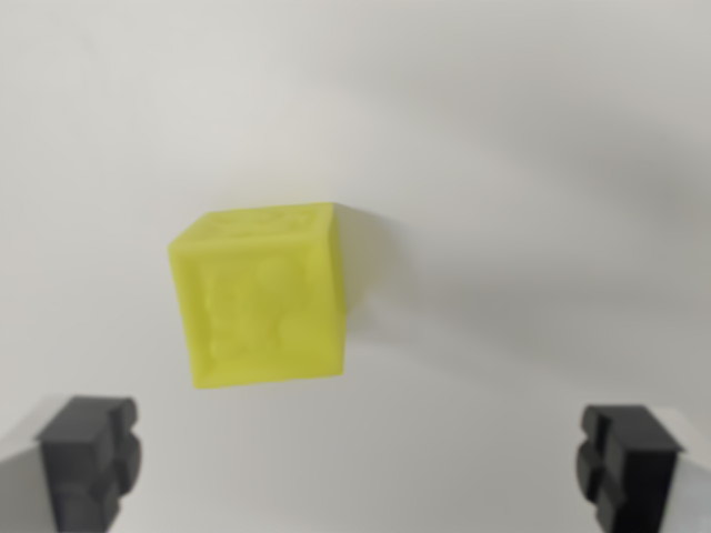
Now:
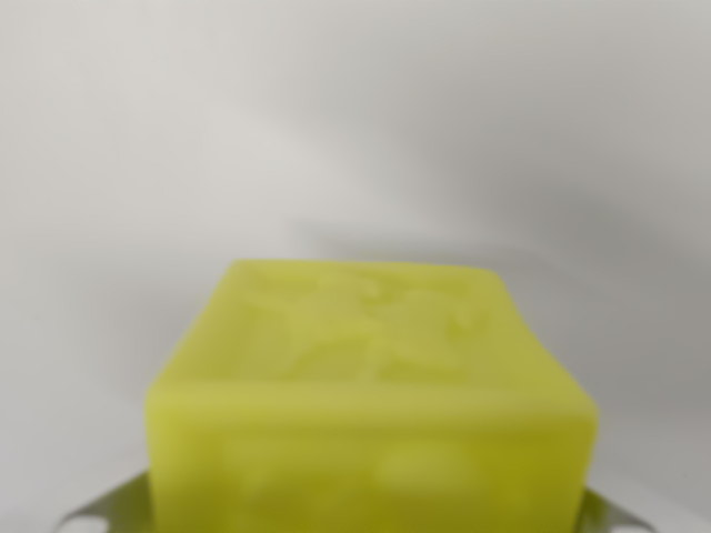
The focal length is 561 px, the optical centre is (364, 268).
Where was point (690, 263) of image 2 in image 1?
[479, 202]
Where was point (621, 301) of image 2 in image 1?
[440, 233]
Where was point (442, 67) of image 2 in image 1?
[292, 99]
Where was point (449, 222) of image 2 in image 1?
[317, 197]
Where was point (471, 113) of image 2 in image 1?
[317, 126]
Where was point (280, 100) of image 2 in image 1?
[195, 134]
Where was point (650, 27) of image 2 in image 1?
[416, 57]
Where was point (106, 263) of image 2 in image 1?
[102, 253]
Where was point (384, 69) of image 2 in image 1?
[257, 106]
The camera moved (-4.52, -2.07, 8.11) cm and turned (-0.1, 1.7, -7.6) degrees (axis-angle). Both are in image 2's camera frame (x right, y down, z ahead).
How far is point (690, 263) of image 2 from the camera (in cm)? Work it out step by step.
Same point in image 1: (479, 202)
Lens distortion: small
Corrected for the turn = (479, 202) rotated by (0.1, -1.7, 7.6) degrees = (470, 216)
Shift in x = 470 − 690 = -220 px
Pixels from centre = 470 − 364 = 106 px
Depth = (focal length × move right − pixels from centre × move ahead) / shift = (561 × (-4.52) − 106 × 8.11) / (-220) = (-2535.72 − 859.66) / (-220) = -3395.38 / (-220) = 15.4 cm
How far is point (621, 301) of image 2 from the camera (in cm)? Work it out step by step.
Same point in image 1: (440, 233)
Lens distortion: small
Corrected for the turn = (440, 233) rotated by (0.1, -1.7, 7.6) degrees = (427, 241)
Shift in x = 427 − 621 = -194 px
Pixels from centre = 427 − 364 = 63 px
Depth = (focal length × move right − pixels from centre × move ahead) / shift = (561 × (-4.52) − 63 × 8.11) / (-194) = (-2535.72 − 510.93) / (-194) = -3046.65 / (-194) = 15.7 cm
